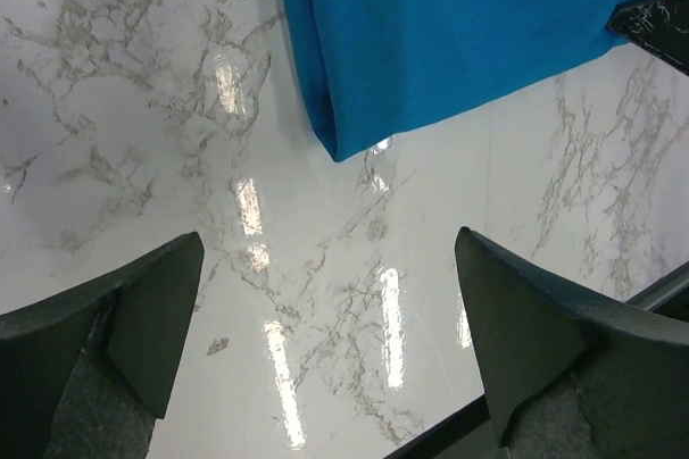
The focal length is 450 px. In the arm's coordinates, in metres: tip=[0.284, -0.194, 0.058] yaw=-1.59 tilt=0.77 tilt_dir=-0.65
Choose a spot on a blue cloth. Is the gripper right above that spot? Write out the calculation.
Blue cloth: pixel (424, 16)
Where the gripper would land: (270, 203)
Error right in the picture ≈ 0.058 m
Error up in the picture ≈ 0.075 m
Picture right, in the arm's axes = (cos(yaw), sin(yaw)) = (cos(-1.59), sin(-1.59)) = (-0.019, -1.000)
Picture up, in the arm's axes = (-sin(yaw), cos(yaw)) = (1.000, -0.019)
Move = error right × picture right + error up × picture up = 0.058 × (-0.019, -1.000) + 0.075 × (1.000, -0.019) = (0.074, -0.059) m
New position = tip + move = (0.284, -0.194) + (0.074, -0.059) = (0.358, -0.253) m
Length of the move = √(0.074² + (-0.059)²) = 0.095 m
Lined up (within 0.02 m)? 0.095 ≥ 0.02, so no
